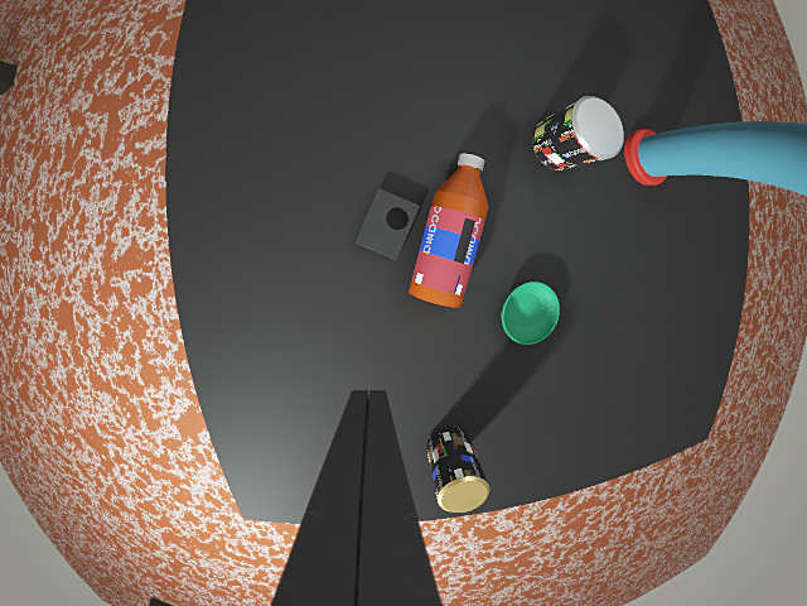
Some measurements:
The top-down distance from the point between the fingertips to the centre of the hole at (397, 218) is 75 mm.
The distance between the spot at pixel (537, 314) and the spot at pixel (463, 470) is 228 mm.
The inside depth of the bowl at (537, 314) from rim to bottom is 18 mm.
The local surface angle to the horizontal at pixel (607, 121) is 0 deg.
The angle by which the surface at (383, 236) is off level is 0 deg.
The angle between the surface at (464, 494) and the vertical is 90 deg.
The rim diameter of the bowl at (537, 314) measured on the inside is 80 mm.
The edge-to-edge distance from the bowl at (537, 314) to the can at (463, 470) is 152 mm.
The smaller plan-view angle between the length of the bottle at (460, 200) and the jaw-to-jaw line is 75 deg.
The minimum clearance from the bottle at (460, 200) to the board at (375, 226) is 14 mm.
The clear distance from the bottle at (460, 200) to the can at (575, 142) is 85 mm.
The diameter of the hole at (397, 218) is 27 mm.
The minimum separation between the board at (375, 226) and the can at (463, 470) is 249 mm.
